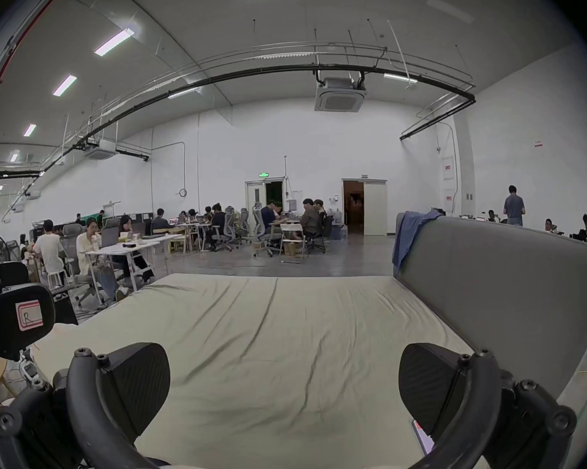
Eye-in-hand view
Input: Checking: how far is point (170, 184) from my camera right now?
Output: 7.63 m
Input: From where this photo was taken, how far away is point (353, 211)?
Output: 7.62 m
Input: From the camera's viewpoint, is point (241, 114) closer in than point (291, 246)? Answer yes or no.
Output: no
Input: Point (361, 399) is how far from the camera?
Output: 0.46 m
